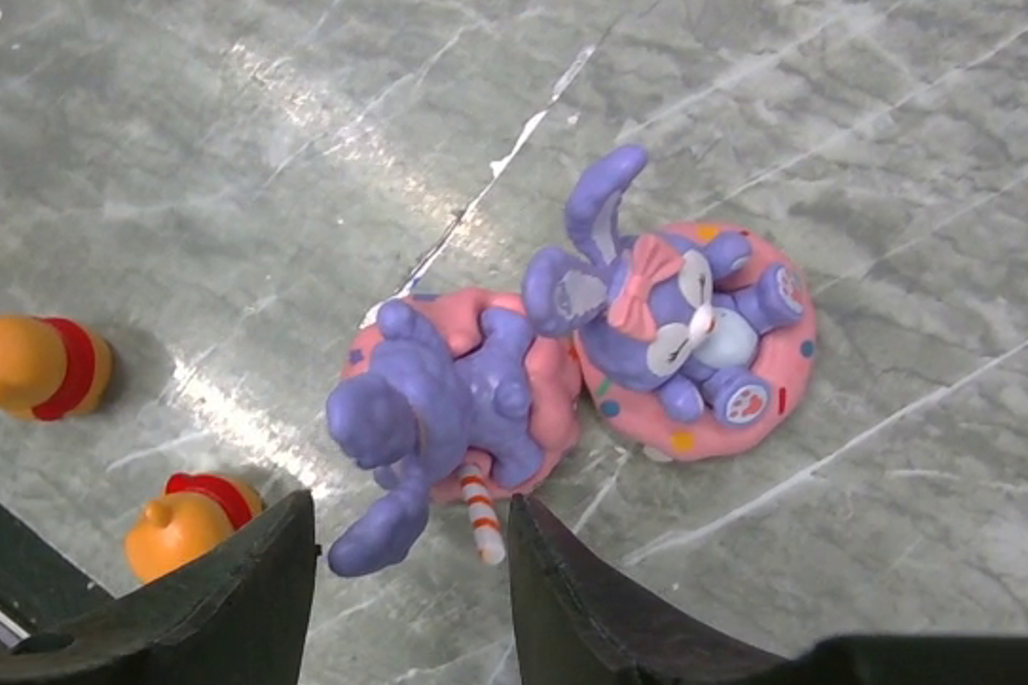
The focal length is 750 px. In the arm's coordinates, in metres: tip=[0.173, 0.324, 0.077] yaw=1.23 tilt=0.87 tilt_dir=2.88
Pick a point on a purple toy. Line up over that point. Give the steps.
Purple toy: pixel (642, 302)
Going straight down, the gripper lands at: (409, 514)
Gap right in the picture ≈ 0.047 m
Gap up in the picture ≈ 0.043 m
Picture right, in the arm's axes = (cos(yaw), sin(yaw)) = (cos(1.23), sin(1.23)) = (0.334, 0.942)
Picture up, in the arm's axes = (-sin(yaw), cos(yaw)) = (-0.942, 0.334)
Move = gap right × picture right + gap up × picture up = 0.047 × (0.334, 0.942) + 0.043 × (-0.942, 0.334) = (-0.025, 0.059) m
Goal = tip + move = (0.173, 0.324) + (-0.025, 0.059) = (0.148, 0.383) m
Distance to move = √((-0.025)² + 0.059²) = 0.064 m
Lined up already (within 0.02 m)? 0.064 ≥ 0.02, so no
